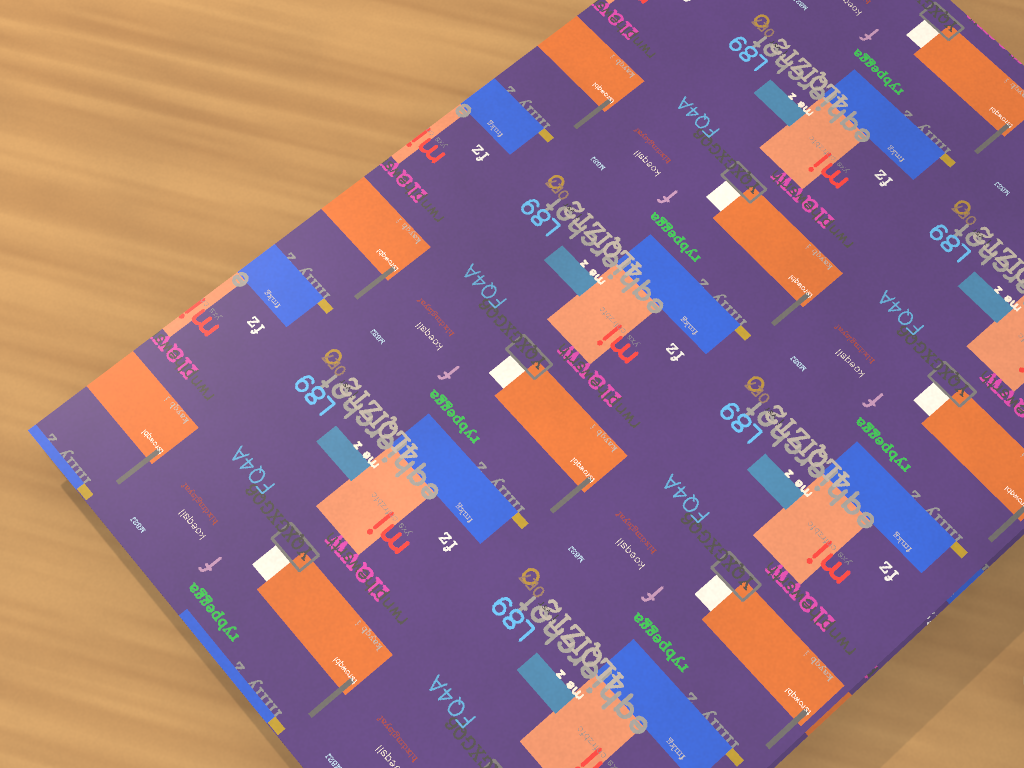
how far away is pixel (800, 667) from the camera in this shot -> roughly 36.0 cm
What distance is pixel (390, 341) from the camera at? -> roughly 38.6 cm
Compute the depth of pixel (868, 526) in camera coordinates. -> roughly 37.1 cm
Measure pixel (794, 151) to pixel (262, 509), straight line. -> roughly 15.4 cm
Estimate, in the real 3D scene, the distance from pixel (800, 667) to pixel (700, 446). -> roughly 5.4 cm
